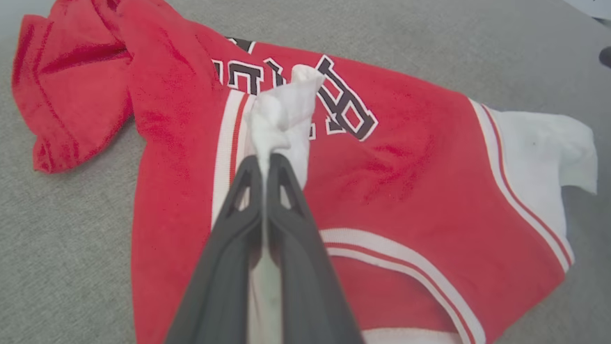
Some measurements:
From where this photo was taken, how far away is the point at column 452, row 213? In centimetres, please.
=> 21.8 centimetres
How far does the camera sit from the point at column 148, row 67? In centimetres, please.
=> 21.1 centimetres
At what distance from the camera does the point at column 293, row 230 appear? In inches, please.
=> 3.1 inches
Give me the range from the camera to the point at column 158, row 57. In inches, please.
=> 8.5 inches
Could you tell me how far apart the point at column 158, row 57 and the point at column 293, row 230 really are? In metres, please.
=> 0.190 metres
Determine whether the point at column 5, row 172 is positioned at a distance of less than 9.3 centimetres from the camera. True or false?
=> False
